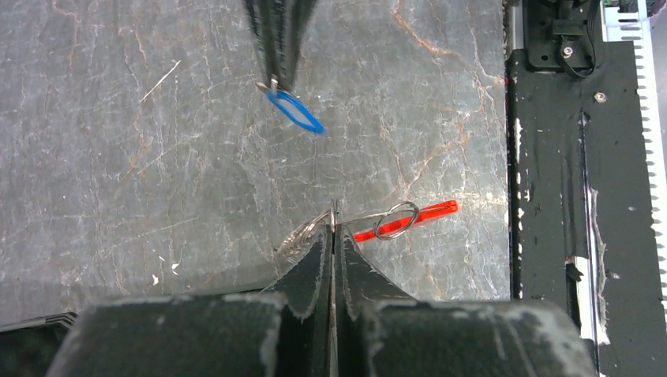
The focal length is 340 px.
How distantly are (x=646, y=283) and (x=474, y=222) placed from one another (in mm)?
148

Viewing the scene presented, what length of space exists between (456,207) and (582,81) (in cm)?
17.8

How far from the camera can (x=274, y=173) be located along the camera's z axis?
36.1 centimetres

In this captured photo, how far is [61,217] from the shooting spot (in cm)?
38.7

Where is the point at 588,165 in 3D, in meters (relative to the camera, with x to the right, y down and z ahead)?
(0.239, -0.022, 0.314)

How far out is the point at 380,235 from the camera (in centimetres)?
33.1

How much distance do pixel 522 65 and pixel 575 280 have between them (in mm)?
214

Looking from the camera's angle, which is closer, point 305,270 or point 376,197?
point 305,270

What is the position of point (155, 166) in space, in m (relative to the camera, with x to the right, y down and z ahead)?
(-0.198, -0.024, 0.383)

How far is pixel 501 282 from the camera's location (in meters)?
0.307

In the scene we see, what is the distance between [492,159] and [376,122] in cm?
12.0

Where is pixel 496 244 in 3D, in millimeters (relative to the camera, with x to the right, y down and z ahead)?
(152, 52, 315)

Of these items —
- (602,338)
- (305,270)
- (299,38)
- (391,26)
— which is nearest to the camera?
(305,270)

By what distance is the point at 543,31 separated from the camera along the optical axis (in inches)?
13.55

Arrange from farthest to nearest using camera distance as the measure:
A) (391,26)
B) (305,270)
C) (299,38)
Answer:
(391,26) > (299,38) > (305,270)

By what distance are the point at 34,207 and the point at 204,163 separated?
0.692 feet

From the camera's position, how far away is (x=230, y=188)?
0.365 metres

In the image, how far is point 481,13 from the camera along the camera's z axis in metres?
0.366

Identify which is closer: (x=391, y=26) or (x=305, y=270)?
(x=305, y=270)

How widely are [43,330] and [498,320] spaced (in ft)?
1.272

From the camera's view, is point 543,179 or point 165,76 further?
point 165,76

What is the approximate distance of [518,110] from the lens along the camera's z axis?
337mm

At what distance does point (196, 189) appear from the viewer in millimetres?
370
